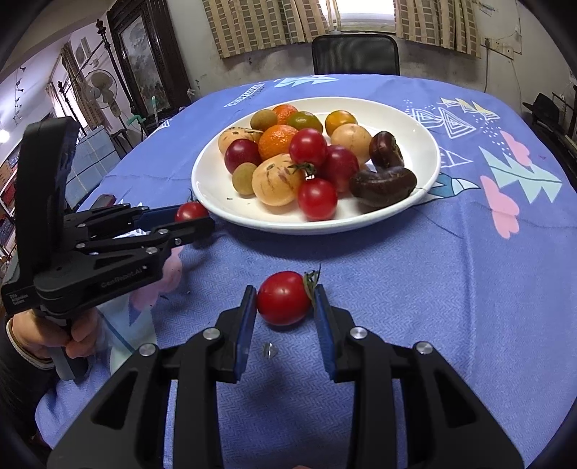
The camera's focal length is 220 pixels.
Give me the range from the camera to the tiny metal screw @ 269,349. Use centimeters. I'd estimate 12.3 centimeters.
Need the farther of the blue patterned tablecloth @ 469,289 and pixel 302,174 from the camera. Pixel 302,174 is further away.
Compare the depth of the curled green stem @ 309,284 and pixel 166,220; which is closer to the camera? The curled green stem @ 309,284 is in front.
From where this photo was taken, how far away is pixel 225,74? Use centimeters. Roughly 120.1 centimeters.
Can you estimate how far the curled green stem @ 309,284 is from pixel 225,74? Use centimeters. Around 163.8 centimeters, point to point.
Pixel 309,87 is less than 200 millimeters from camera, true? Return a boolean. False
